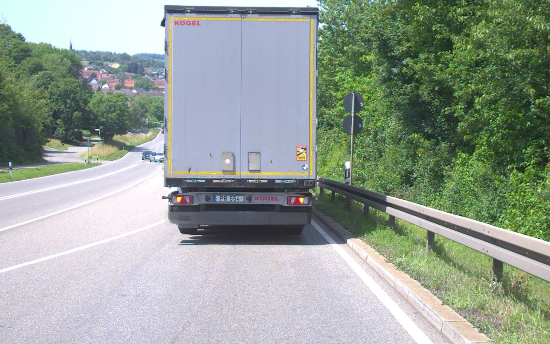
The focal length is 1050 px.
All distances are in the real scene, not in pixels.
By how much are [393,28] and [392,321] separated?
20.7m

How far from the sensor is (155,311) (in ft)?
33.6

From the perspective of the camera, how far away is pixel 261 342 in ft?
28.0

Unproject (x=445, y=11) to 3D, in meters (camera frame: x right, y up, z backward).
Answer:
(3.84, 3.59, -23.73)

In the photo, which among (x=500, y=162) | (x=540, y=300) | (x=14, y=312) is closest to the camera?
(x=14, y=312)

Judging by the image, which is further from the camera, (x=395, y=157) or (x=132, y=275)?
(x=395, y=157)

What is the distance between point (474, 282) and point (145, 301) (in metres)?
3.48

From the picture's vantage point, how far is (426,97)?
32892mm

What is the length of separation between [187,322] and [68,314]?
119cm

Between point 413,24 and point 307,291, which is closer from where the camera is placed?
point 307,291

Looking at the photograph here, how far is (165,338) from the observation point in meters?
8.72

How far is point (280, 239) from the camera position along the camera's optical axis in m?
19.2

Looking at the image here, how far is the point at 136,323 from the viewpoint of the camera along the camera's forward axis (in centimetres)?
948

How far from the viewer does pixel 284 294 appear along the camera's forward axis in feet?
38.2

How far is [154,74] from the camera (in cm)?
1729

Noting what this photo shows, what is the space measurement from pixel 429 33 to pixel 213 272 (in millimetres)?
14094

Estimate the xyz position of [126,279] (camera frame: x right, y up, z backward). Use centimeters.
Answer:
(-179, -129, -1271)

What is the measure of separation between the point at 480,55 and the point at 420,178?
8.22 meters

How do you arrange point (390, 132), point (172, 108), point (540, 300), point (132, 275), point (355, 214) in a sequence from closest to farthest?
point (540, 300) → point (132, 275) → point (172, 108) → point (355, 214) → point (390, 132)

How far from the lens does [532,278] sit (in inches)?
413

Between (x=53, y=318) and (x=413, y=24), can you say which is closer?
(x=53, y=318)

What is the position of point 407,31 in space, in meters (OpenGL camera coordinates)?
(3.70, 3.90, -29.43)

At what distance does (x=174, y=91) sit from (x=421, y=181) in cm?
1533
